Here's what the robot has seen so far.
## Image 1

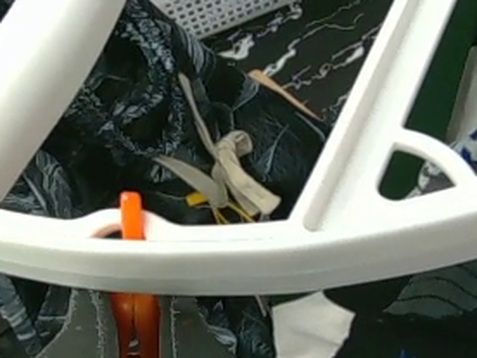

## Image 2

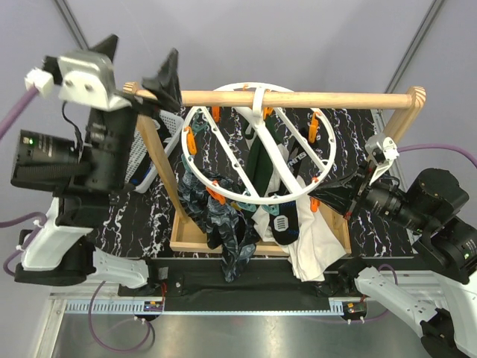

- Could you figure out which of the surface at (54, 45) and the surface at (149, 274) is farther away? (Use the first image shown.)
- The surface at (54, 45).
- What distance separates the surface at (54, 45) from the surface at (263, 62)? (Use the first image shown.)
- 62.8 cm.
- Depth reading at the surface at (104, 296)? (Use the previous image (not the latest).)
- 12.6 cm.
